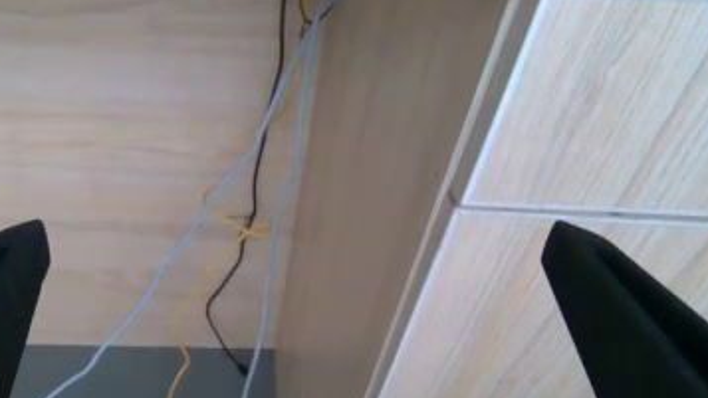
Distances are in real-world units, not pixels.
Q1. Please determine how far apart the point at x=544, y=367 and the point at x=74, y=272 are.
A1. Approximately 0.833 m.

Q2. As seen in the photo, which lies farther from the camera: the point at x=389, y=131 or the point at x=70, y=379?
A2. The point at x=70, y=379.

Q3. Give me the range from the camera to the point at x=544, y=367.
A3. Approximately 0.486 m.

Q4. Give an estimate of the distance between the point at x=455, y=129 and the point at x=389, y=131.
A4. Approximately 0.144 m.

Q5. What's the range from the camera to the point at x=296, y=353?
A5. Approximately 0.928 m.

Q6. Check whether the distance from the camera to the point at x=455, y=129 is below 0.2 m.
A6. No.

Q7. how far is it the point at x=70, y=379 to the point at x=296, y=353
A7. Approximately 0.483 m.

